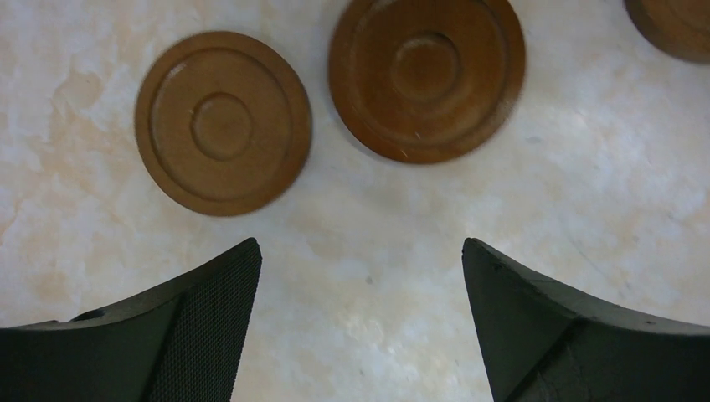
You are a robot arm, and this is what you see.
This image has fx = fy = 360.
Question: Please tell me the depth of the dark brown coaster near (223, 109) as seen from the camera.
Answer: 21.8 centimetres

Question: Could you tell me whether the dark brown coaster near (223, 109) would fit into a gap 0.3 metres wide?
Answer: Yes

